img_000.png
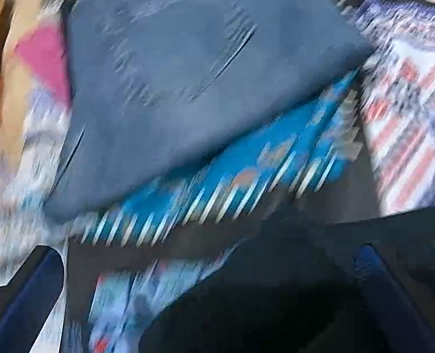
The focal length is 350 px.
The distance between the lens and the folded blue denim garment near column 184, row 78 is 23cm.
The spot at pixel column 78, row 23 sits 28cm from the camera.
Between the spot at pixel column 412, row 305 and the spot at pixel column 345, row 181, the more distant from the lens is the spot at pixel column 345, row 181.
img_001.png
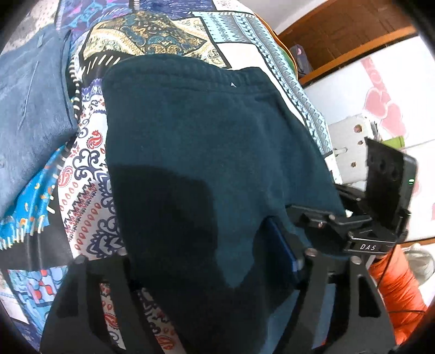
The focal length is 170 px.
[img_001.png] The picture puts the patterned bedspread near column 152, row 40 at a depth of 16cm.
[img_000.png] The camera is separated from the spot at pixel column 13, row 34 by 38cm.
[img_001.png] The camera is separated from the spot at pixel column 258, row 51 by 27cm.
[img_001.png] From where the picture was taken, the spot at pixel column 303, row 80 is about 106cm away.
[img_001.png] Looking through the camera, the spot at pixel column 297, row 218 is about 14cm away.
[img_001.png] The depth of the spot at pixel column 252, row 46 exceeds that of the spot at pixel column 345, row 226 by 15cm.
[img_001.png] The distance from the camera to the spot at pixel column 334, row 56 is 107cm.
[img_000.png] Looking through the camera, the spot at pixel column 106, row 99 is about 25cm away.
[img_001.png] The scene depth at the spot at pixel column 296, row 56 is 129cm.
